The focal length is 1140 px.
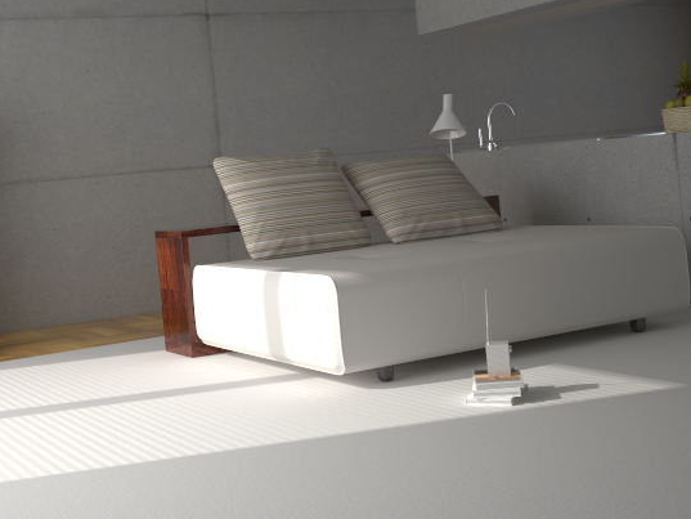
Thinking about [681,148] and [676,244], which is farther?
[681,148]

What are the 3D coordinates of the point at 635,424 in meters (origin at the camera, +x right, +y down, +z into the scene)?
(1.01, 0.57, 4.16)

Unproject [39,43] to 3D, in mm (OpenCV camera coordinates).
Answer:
(-2292, -1615, 8289)

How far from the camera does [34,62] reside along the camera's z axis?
27.1 ft

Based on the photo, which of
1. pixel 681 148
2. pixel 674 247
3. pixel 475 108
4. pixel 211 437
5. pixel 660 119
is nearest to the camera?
pixel 211 437

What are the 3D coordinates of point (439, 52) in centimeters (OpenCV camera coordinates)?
(84, -185, 1015)

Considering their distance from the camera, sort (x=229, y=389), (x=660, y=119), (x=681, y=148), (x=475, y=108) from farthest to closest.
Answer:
(x=660, y=119)
(x=475, y=108)
(x=681, y=148)
(x=229, y=389)

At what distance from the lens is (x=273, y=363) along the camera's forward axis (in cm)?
601

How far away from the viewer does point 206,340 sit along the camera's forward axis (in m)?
6.32

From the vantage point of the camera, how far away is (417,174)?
6.93 metres

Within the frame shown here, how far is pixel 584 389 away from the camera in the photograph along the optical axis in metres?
4.80

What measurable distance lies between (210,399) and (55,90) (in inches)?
158

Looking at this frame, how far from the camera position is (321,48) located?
9.53m

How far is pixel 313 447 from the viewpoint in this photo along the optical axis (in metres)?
4.17

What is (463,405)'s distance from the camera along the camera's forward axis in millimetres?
4687

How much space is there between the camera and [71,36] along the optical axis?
27.6ft

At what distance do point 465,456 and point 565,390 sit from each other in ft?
3.41

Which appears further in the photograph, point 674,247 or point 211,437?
point 674,247

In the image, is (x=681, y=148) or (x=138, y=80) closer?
(x=681, y=148)

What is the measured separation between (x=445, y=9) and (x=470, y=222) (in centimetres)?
243

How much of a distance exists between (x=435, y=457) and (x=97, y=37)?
5.62 metres

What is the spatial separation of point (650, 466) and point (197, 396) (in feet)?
7.65

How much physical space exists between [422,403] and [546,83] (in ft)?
21.7
